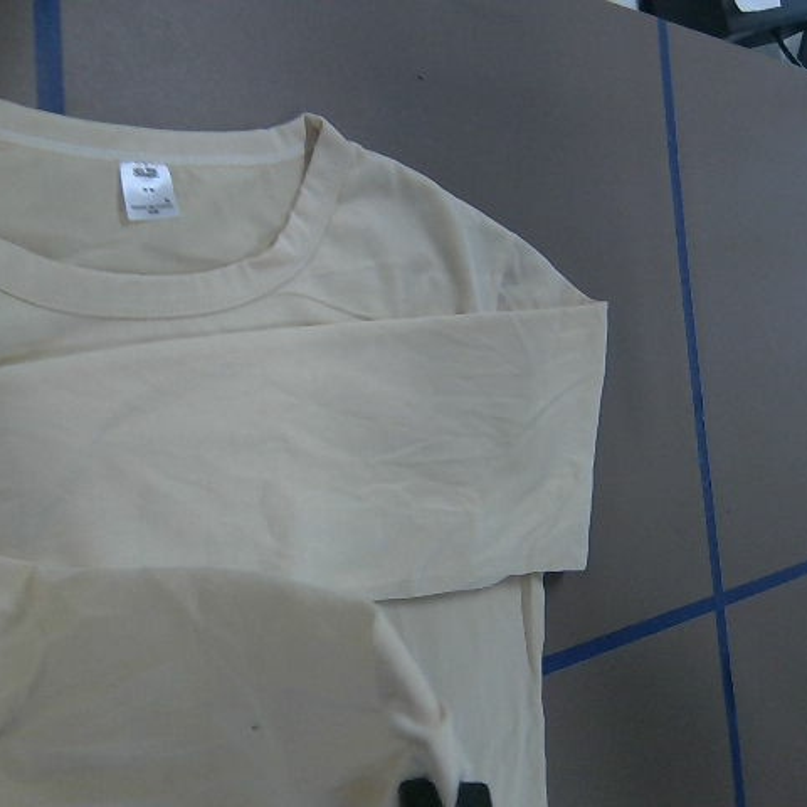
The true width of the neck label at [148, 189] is 2 cm.
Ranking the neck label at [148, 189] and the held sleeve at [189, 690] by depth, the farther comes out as the neck label.
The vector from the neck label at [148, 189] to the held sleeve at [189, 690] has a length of 20 cm.
